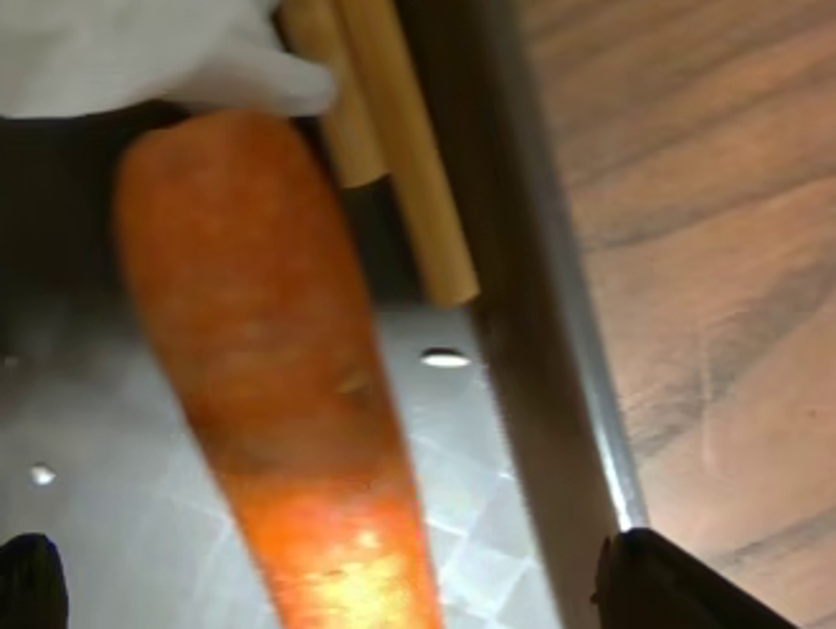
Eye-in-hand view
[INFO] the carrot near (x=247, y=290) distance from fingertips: 3.4 centimeters
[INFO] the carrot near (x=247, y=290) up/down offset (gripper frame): up: 2.9 centimeters
